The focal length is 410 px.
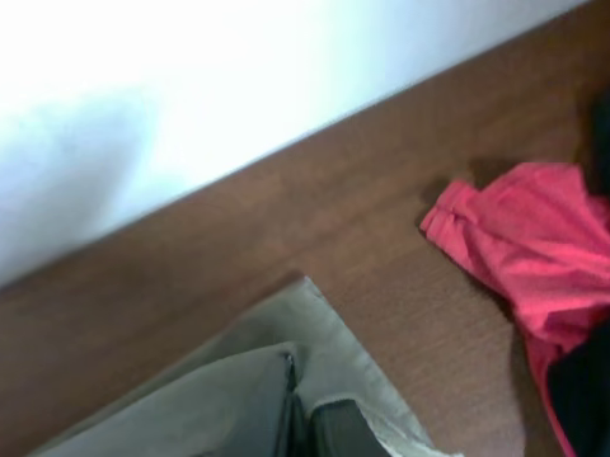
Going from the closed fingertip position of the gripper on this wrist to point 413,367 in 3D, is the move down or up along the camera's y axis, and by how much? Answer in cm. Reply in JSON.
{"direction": "down", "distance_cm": 7.1}

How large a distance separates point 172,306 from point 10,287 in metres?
0.179

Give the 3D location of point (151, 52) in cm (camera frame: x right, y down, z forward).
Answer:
(-10.2, -11.7, 27.1)

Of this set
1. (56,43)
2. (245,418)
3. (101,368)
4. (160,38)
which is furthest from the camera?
(101,368)

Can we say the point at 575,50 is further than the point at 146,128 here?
Yes

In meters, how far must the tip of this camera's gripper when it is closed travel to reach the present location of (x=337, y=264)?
0.259

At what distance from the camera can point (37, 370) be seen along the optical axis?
0.365 metres

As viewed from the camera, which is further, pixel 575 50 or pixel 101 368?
pixel 575 50

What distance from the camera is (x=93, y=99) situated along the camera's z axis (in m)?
0.282

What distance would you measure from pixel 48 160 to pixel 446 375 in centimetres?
34.0

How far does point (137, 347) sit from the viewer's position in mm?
357

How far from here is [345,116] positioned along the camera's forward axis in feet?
1.331

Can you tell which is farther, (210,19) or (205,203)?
(205,203)

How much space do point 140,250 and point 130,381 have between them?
0.386ft

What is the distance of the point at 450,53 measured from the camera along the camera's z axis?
39.5 centimetres

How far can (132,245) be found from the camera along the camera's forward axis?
15.54 inches

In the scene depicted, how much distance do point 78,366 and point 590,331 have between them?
1.323ft

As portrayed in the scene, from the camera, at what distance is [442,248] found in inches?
13.25

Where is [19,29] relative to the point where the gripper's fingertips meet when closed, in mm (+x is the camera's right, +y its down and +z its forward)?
(-159, -146, 131)

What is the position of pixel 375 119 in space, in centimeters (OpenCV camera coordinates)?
(6.8, -10.4, 39.7)

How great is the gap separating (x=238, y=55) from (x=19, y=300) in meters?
0.317

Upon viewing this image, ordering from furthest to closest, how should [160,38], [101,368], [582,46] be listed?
[582,46], [101,368], [160,38]

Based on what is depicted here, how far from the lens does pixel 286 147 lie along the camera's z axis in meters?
0.404

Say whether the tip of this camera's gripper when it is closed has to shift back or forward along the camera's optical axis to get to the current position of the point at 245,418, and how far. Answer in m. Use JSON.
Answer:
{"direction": "back", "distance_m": 0.030}

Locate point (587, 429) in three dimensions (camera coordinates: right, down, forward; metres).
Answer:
(0.176, 0.125, 0.256)

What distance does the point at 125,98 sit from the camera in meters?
0.292

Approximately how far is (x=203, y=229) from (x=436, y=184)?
0.706ft
